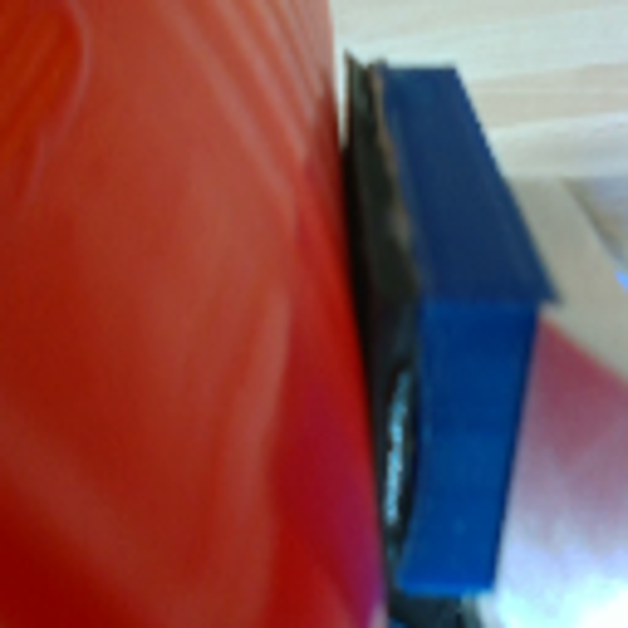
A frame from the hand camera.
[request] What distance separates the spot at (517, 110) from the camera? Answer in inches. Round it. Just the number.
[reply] 18
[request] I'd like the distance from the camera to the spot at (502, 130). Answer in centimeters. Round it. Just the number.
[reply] 48
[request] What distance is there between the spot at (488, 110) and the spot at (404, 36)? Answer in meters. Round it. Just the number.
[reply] 0.08
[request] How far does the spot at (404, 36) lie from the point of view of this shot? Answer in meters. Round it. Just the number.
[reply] 0.44
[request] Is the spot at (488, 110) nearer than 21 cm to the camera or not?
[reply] No
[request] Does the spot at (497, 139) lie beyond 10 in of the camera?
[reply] Yes
